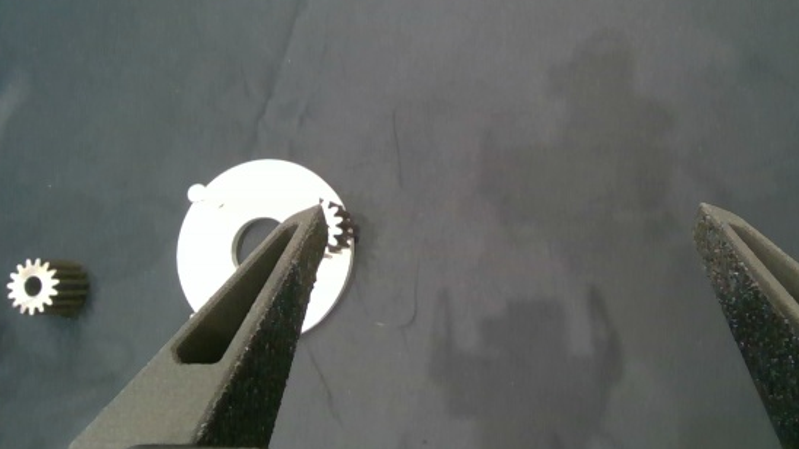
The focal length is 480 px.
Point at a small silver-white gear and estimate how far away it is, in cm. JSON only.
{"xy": [32, 284], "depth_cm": 36.3}
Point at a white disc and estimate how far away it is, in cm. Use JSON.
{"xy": [270, 188], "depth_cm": 36.2}
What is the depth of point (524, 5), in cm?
36.0
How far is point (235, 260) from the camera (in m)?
0.354
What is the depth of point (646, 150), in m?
0.338
